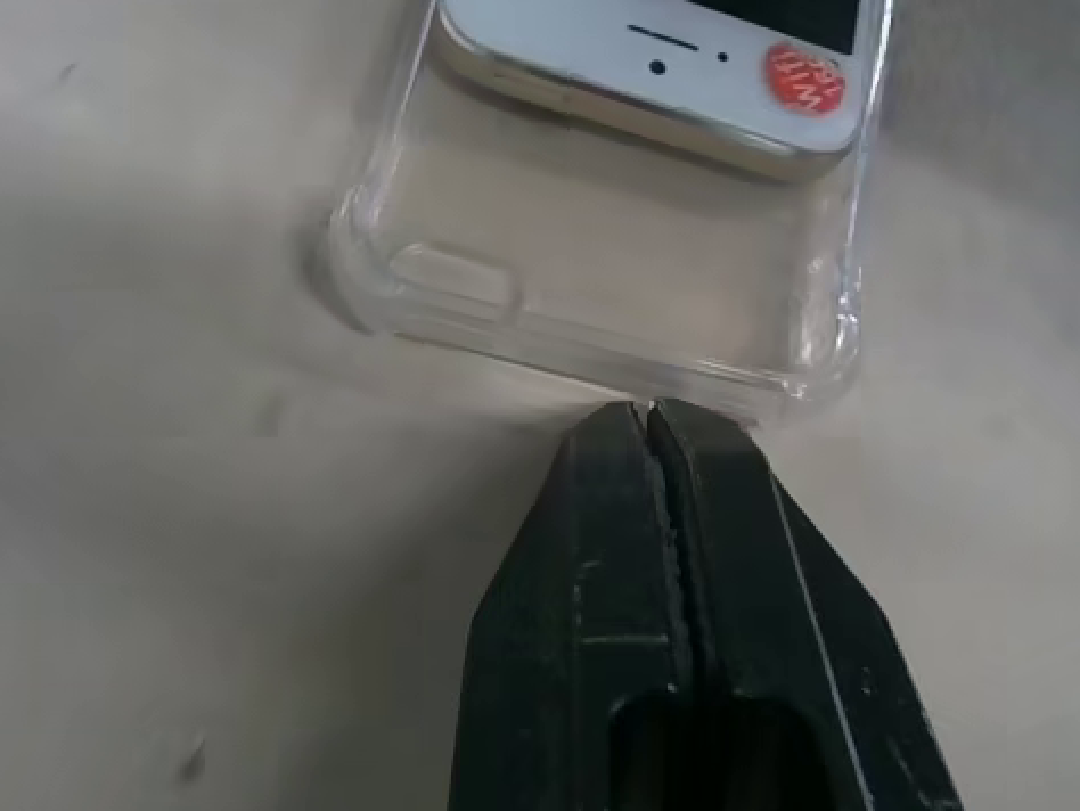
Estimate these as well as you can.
what is distance of the case at (x=502, y=228) to the camera -> Looks like 4.2in.
open gripper how much for the small round orange sticker? -> The small round orange sticker: about 0.4in.
